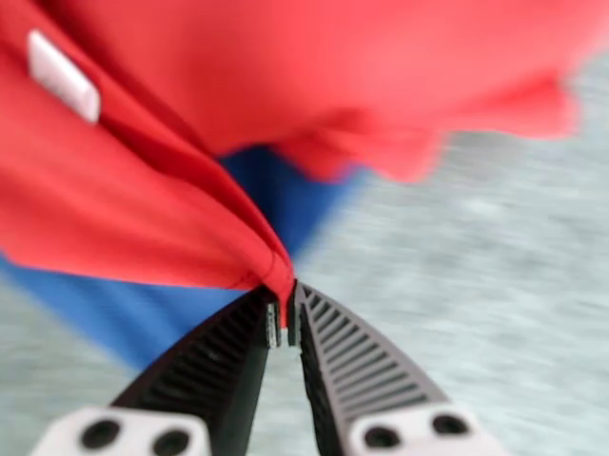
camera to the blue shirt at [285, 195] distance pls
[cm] It's 12.6cm away.
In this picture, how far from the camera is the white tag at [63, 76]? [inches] It's about 4.5in away.
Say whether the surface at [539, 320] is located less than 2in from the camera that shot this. No
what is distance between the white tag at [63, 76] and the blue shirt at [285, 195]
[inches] ~2.6in
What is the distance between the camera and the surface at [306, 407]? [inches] Around 5.6in.
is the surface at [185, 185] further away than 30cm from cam No
